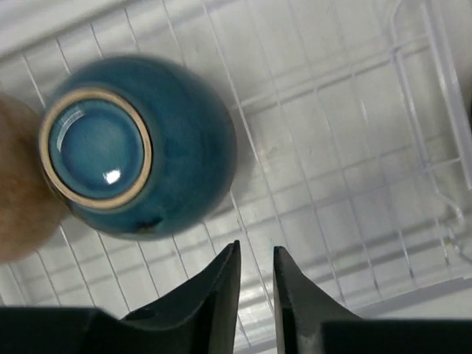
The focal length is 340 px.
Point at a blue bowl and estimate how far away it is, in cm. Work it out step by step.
Pixel: (138, 144)
Endpoints: (78, 70), (198, 221)
Apparent size = √((198 - 78)² + (221 - 70)²) = 193 px
Real size ≈ 10.4 cm
Distance = focal length × real size / apparent size = 340 × 10.4 / 193 = 18.3 cm
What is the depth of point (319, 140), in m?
0.277
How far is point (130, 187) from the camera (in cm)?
17.6
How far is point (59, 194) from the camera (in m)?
0.189
